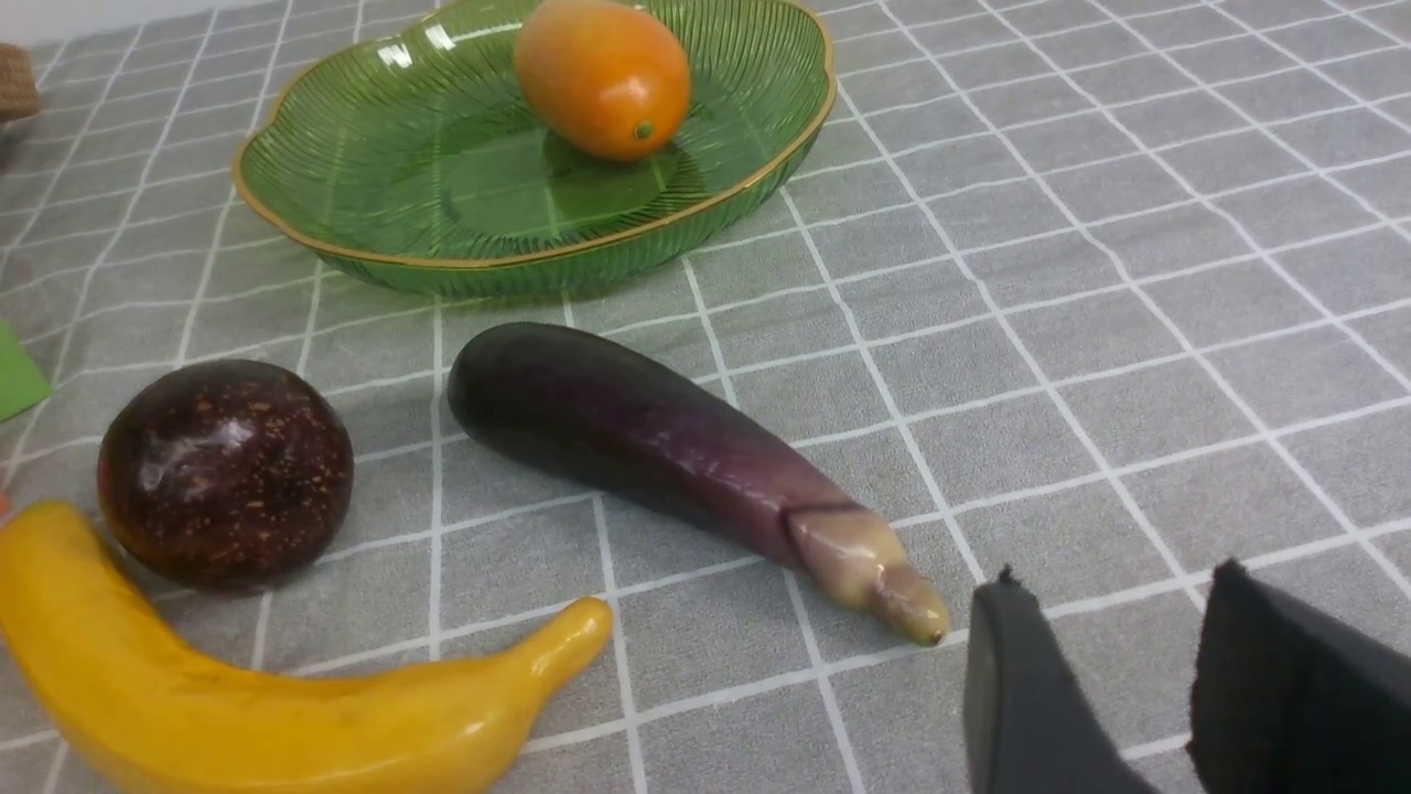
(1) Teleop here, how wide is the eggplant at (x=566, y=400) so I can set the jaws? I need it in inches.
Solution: 1.3
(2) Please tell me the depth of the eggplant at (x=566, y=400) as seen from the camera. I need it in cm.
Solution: 28.0
